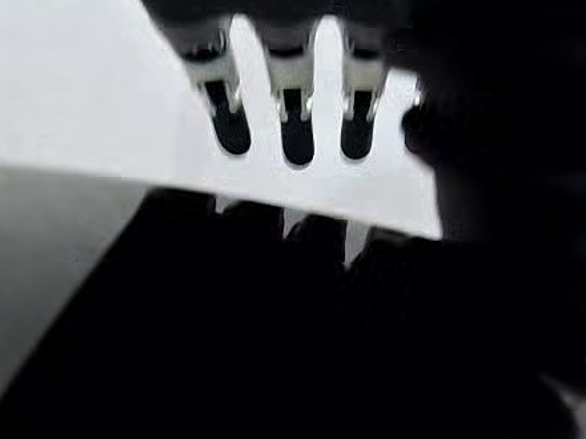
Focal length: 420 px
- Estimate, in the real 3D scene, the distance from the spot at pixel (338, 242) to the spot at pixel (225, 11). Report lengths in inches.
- 3.8 in.
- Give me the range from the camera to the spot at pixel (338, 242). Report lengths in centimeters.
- 8.5 cm.
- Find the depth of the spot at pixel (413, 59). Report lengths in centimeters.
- 11.0 cm.
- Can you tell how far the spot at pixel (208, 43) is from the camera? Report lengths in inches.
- 6.7 in.
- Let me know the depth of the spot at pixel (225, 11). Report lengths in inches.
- 5.7 in.
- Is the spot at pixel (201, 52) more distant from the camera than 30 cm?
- No.
